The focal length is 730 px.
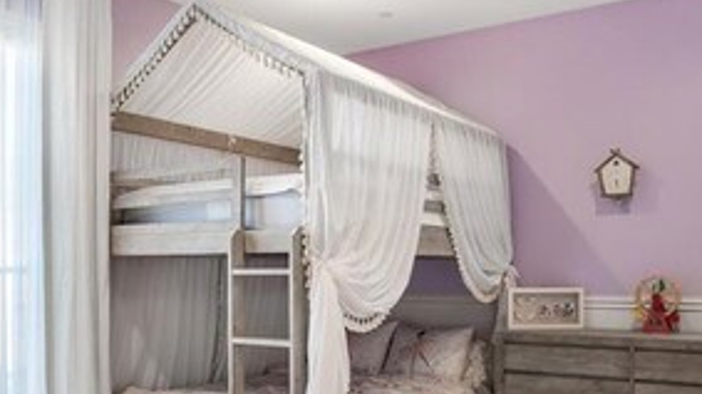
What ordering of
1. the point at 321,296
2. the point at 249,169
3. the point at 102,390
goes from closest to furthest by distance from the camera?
the point at 321,296, the point at 102,390, the point at 249,169

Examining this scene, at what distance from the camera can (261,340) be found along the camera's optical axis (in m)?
3.17

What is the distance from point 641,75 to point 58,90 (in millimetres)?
3198

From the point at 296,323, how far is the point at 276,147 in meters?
1.70

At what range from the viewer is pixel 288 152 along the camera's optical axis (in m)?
4.57

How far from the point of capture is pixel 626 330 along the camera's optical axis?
4085mm

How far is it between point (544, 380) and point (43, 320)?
8.54 ft

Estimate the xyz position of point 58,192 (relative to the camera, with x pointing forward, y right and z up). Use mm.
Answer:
(3599, -1410, 13)

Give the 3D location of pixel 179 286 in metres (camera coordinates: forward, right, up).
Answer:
(4.16, -0.97, -0.52)

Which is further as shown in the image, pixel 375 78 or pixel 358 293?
pixel 375 78

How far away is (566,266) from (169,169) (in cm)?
243

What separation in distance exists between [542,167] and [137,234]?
2500 millimetres

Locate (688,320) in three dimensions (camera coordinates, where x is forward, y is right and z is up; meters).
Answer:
(4.06, 1.91, -0.71)

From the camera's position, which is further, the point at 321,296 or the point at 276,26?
the point at 276,26

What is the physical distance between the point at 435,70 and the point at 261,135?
1.43 metres

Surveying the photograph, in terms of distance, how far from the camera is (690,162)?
164 inches

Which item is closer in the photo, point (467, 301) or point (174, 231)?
point (174, 231)

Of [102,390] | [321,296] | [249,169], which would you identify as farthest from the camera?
[249,169]

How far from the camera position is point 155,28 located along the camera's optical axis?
4.43 meters

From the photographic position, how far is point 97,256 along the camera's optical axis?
3.67 metres

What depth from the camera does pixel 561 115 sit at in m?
4.62

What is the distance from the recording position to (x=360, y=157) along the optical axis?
330 cm

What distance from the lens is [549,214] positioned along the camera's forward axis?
4.60m
